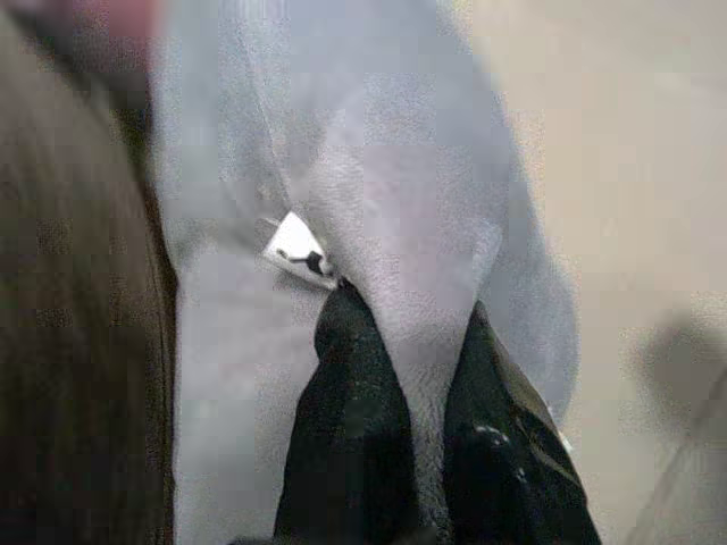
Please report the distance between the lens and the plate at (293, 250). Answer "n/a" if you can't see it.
n/a
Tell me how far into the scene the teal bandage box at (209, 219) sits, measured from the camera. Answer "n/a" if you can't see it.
n/a
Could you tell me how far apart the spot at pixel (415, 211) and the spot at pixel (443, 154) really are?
About 0.9 inches.
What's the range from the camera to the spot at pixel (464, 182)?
About 3.6 inches.
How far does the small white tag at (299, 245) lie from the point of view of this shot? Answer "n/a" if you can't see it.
About 4.3 inches.
